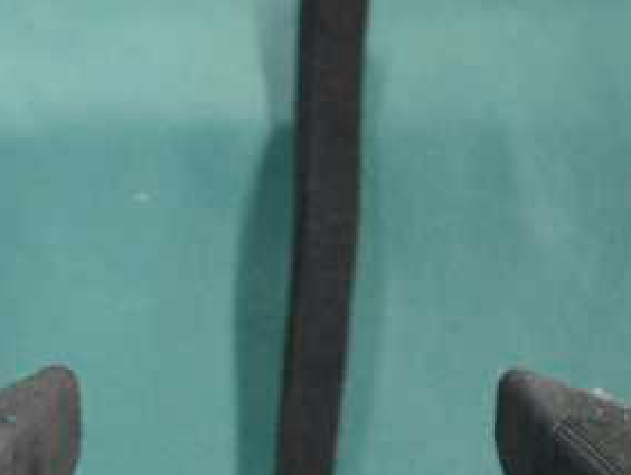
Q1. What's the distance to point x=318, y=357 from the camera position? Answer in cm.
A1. 26.8 cm

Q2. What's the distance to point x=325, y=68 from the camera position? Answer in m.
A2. 0.287 m

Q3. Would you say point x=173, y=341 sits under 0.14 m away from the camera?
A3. No

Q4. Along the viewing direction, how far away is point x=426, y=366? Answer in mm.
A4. 279 mm

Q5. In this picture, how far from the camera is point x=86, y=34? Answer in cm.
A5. 30.7 cm

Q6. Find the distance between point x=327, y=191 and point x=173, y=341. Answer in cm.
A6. 4.3 cm

